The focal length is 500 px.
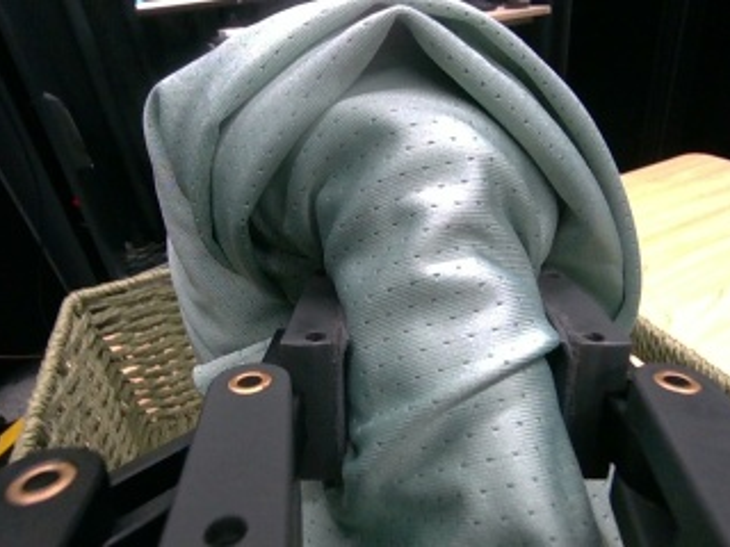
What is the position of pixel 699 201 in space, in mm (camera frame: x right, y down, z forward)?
(387, -83, 554)

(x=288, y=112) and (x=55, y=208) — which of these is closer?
(x=288, y=112)

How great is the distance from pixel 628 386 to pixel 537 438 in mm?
16

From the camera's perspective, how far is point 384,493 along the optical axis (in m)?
0.076

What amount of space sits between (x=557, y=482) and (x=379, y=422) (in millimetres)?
27

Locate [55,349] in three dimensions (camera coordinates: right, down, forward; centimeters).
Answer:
(-14.6, 3.6, 23.9)

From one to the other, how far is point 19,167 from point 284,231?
1.211 meters

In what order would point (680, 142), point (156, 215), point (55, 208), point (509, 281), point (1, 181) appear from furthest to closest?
point (156, 215), point (680, 142), point (55, 208), point (1, 181), point (509, 281)

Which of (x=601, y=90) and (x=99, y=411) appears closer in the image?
(x=99, y=411)

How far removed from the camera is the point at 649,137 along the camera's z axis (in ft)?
4.395

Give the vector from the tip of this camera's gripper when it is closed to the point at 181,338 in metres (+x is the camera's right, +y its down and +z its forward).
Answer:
(-0.133, 0.034, 0.212)

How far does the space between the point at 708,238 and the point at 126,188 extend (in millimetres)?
1833

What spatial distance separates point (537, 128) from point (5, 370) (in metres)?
1.466

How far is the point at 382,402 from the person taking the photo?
7.9cm

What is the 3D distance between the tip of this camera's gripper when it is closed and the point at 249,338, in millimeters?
42

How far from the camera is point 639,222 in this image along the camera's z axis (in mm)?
529

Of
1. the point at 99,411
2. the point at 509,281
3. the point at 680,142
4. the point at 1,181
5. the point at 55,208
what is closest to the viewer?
the point at 509,281

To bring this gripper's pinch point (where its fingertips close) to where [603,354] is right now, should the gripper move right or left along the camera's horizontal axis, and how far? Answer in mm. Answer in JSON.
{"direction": "right", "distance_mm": 23}

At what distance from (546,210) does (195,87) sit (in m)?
0.072

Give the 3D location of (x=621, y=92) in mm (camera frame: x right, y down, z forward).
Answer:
(725, -512, 1362)

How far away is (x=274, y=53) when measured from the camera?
90 mm

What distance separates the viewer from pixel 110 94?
5.526 ft

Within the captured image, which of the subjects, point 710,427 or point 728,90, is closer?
point 710,427

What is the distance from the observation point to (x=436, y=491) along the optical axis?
0.072m

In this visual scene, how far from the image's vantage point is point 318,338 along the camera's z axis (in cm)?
8.0

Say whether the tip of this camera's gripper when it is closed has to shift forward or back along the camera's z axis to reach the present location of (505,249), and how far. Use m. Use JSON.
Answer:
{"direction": "back", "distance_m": 0.029}

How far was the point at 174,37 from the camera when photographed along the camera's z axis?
167.1 centimetres
